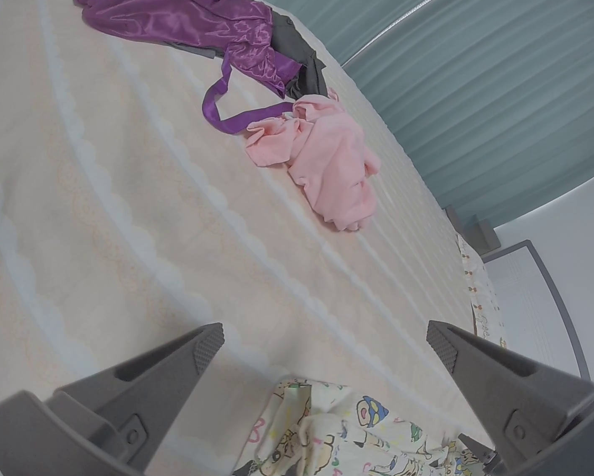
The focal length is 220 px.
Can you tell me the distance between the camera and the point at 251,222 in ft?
0.682

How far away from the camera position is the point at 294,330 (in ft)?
0.625

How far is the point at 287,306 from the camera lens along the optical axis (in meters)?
0.197

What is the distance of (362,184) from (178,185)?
0.704ft

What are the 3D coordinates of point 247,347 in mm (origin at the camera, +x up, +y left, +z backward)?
(-84, 39, -158)

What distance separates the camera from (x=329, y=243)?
27.2 centimetres

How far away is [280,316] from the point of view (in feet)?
0.616

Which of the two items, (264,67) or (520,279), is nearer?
(264,67)

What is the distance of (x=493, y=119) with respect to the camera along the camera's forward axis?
3.001 ft

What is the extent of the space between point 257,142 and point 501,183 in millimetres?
1775

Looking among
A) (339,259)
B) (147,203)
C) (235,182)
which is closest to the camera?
(147,203)

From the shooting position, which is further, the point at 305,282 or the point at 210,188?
the point at 305,282

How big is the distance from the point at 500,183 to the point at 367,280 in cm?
165.8

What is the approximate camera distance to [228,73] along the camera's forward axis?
10.25 inches

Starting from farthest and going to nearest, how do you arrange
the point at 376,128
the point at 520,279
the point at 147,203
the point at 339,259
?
the point at 520,279 → the point at 376,128 → the point at 339,259 → the point at 147,203

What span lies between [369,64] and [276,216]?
4.655 feet

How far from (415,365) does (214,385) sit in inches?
12.37

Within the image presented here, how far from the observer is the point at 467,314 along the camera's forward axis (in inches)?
25.23

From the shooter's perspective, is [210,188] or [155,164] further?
[210,188]

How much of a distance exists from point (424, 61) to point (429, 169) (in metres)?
0.739

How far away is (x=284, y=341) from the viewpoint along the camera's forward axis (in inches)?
7.08

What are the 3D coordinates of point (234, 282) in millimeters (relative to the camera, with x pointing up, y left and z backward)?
(-36, 51, -173)

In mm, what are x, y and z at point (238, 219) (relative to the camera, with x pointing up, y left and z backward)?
(17, 55, -199)
